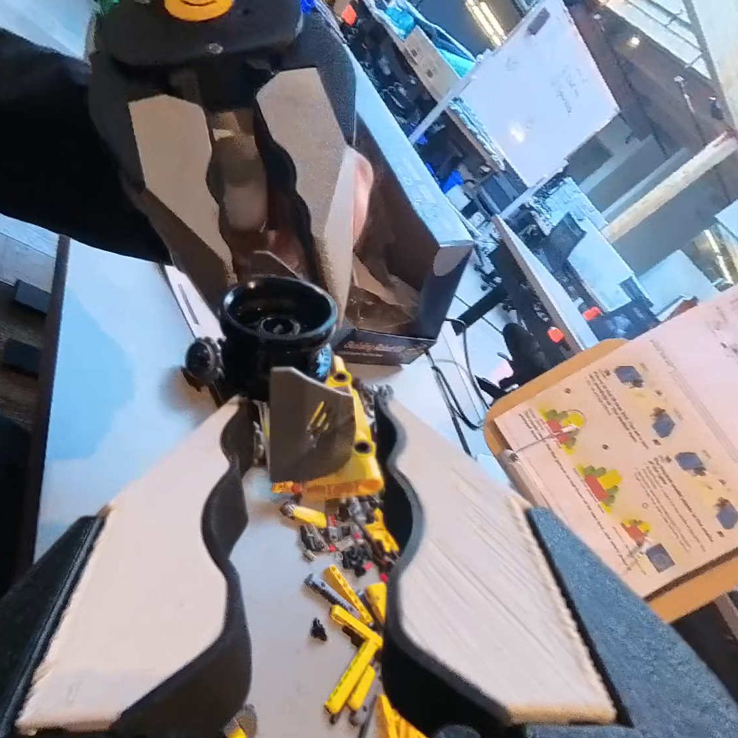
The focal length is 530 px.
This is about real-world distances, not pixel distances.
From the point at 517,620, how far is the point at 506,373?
3.388 m

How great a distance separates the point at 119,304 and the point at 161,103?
27.8 centimetres

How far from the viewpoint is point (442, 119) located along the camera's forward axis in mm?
3805

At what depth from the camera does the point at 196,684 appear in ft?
0.194

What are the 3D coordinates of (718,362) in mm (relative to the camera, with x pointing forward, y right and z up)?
(754, 452, -4)

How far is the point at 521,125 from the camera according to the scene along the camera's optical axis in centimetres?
353.9

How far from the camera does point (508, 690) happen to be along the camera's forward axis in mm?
62

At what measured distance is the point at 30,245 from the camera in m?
1.355

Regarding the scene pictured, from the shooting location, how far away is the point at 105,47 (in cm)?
20.5

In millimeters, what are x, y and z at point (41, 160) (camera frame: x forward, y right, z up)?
(291, -176, 108)

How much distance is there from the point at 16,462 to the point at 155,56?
0.337m

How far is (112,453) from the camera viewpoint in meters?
0.335

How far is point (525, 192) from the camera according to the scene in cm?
388.0

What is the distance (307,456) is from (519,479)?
0.619 meters

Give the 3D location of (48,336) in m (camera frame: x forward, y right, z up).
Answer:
(0.378, -0.236, 0.021)

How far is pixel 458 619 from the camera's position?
0.071 m
